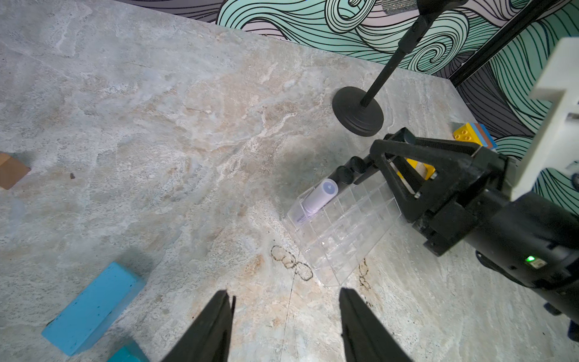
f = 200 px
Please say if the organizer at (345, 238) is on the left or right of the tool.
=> right
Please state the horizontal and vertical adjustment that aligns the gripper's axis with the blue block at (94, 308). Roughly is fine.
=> left: 6 in, down: 3 in
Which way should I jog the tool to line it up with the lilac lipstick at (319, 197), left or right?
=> right
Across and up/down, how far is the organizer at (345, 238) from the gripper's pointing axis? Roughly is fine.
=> right: 3 in, down: 4 in
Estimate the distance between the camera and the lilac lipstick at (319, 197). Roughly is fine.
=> 7 in
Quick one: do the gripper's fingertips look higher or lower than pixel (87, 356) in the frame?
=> higher
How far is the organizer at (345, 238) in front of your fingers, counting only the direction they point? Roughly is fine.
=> 6 in
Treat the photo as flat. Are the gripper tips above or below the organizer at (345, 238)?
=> below
